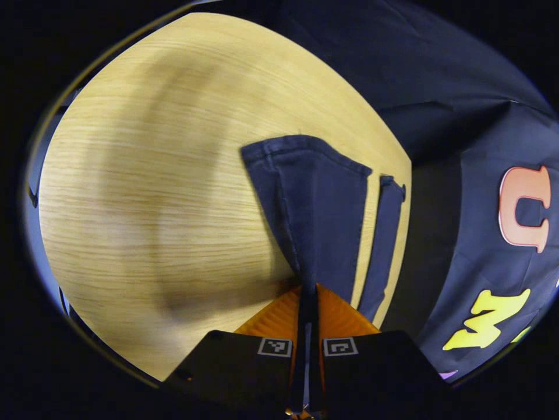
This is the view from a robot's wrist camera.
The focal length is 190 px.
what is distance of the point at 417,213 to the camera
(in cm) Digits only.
52.3
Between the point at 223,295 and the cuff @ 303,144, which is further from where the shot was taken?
cuff @ 303,144
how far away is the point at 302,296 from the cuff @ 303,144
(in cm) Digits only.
13.2
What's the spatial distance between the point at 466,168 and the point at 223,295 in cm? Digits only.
73.6
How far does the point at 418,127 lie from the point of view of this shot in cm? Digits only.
51.1
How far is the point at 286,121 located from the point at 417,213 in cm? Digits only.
62.0
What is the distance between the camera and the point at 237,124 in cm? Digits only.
11.1
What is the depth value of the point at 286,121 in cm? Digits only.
13.8
